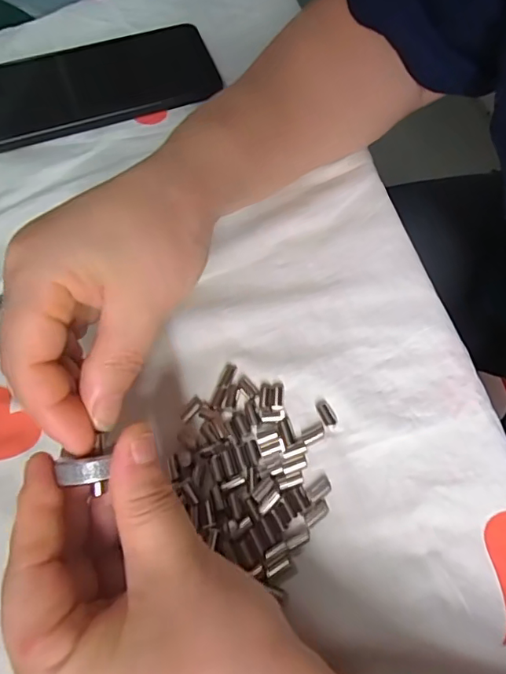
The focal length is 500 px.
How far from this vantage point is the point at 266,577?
0.229 metres

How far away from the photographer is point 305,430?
0.816ft

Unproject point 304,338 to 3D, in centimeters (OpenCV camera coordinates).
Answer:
(2.8, -0.1, 26.6)

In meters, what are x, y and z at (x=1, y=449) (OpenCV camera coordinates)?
(-0.118, 0.050, 0.264)

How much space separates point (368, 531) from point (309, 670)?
7.2 centimetres

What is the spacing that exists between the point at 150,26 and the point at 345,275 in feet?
0.907

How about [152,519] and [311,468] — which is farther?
[311,468]

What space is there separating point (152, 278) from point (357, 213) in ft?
0.482

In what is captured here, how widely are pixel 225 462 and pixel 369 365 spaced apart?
8.4 cm

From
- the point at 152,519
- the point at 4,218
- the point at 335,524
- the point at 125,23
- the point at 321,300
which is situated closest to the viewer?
the point at 152,519

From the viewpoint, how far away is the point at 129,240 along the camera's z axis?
189mm

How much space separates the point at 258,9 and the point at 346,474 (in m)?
0.359

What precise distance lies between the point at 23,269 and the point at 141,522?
9.5 cm

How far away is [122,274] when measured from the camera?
0.626ft

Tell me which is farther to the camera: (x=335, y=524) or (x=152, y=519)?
(x=335, y=524)

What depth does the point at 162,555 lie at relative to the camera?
0.589 ft

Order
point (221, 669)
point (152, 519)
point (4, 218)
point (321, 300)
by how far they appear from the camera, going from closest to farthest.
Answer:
point (221, 669), point (152, 519), point (321, 300), point (4, 218)

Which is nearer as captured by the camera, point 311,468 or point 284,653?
point 284,653

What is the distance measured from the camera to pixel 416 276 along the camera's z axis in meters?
0.271

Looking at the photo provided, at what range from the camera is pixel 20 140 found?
0.318m

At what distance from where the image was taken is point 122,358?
197 mm

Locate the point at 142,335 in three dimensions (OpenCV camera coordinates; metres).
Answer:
(-0.041, -0.003, 0.198)

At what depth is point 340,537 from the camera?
0.761 ft
